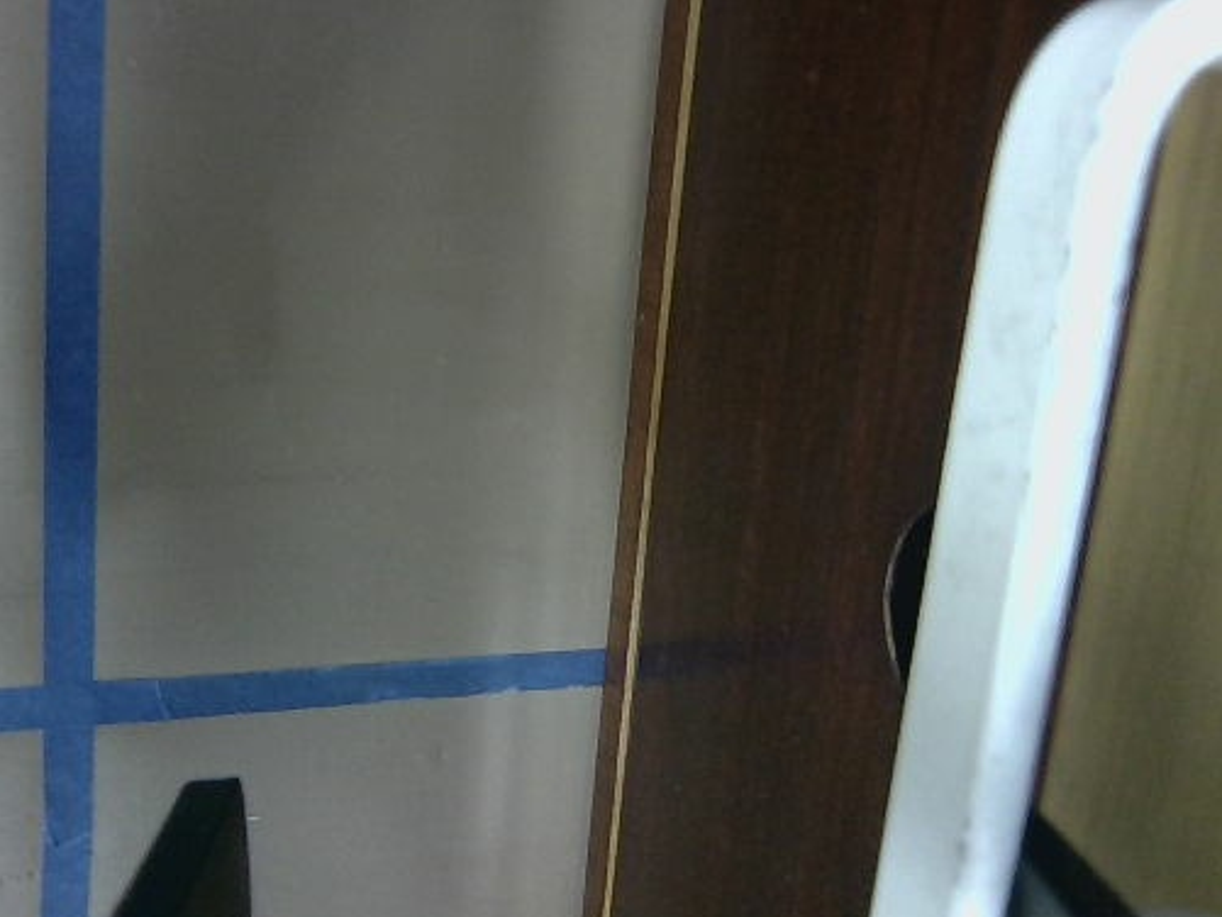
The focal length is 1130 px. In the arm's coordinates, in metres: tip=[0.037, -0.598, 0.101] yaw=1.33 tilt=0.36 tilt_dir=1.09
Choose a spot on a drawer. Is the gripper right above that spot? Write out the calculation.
Drawer: pixel (803, 413)
Where the gripper would land: (391, 565)
Error right in the picture ≈ 0.063 m
Error up in the picture ≈ 0.041 m
Picture right, in the arm's axes = (cos(yaw), sin(yaw)) = (cos(1.33), sin(1.33)) = (0.238, 0.971)
Picture up, in the arm's axes = (-sin(yaw), cos(yaw)) = (-0.971, 0.238)
Move = error right × picture right + error up × picture up = 0.063 × (0.238, 0.971) + 0.041 × (-0.971, 0.238) = (-0.025, 0.071) m
Target = tip + move = (0.037, -0.598) + (-0.025, 0.071) = (0.012, -0.527) m
Length of the move = √((-0.025)² + 0.071²) = 0.075 m
Lined up (within 0.02 m)? 0.075 ≥ 0.02, so no
